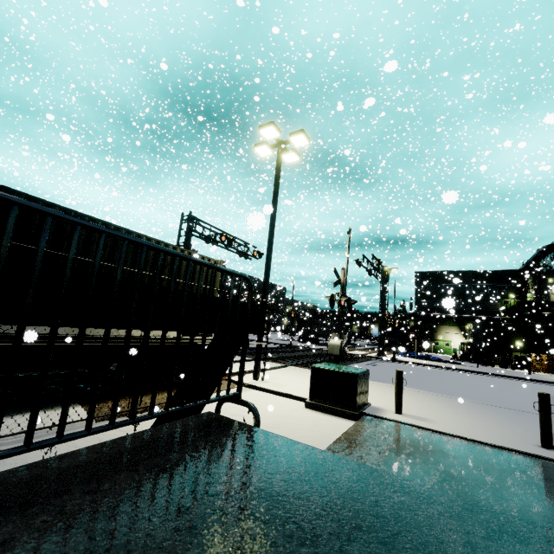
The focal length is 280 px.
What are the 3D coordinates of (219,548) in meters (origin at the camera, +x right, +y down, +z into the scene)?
(-0.17, 0.79, 0.81)

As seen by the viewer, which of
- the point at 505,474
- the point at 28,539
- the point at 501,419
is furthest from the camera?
the point at 501,419

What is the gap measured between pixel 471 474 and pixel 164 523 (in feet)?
19.1

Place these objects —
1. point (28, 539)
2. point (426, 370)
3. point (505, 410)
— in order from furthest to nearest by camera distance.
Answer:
1. point (426, 370)
2. point (505, 410)
3. point (28, 539)

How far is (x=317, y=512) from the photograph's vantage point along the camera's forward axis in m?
1.01

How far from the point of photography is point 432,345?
164 feet

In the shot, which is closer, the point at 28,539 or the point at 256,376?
the point at 28,539

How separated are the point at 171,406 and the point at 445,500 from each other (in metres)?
2.12

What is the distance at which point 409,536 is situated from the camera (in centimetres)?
93

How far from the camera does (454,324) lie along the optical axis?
4894 centimetres

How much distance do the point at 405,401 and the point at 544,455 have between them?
3.88m

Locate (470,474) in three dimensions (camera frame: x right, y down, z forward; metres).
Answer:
(3.26, 3.33, 4.66)

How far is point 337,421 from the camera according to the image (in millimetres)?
6941

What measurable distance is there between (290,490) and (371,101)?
5.72m

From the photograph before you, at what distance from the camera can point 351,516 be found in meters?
1.01

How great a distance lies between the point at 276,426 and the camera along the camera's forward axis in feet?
20.5

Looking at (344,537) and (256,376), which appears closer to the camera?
(344,537)

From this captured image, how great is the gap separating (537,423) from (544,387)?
49.7ft

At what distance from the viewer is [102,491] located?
1006 mm

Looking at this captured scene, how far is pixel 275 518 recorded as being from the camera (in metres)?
0.95

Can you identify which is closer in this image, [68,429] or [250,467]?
[250,467]

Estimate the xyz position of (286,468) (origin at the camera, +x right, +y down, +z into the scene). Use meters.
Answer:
(0.05, 0.90, 1.29)

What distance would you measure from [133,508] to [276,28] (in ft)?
17.7
